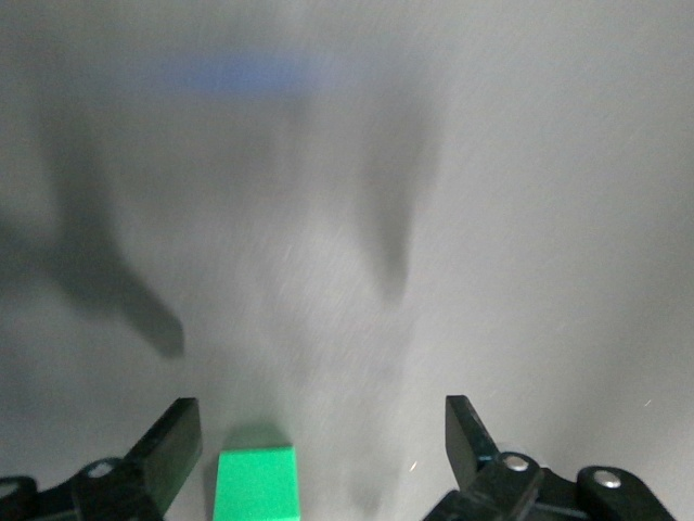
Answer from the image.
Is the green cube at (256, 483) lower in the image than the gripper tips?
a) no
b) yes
b

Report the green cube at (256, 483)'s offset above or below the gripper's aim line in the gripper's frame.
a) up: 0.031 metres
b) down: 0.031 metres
b

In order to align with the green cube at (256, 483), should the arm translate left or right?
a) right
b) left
b

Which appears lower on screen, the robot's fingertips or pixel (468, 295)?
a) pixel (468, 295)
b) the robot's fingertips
b

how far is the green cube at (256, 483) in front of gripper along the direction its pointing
0.009 metres

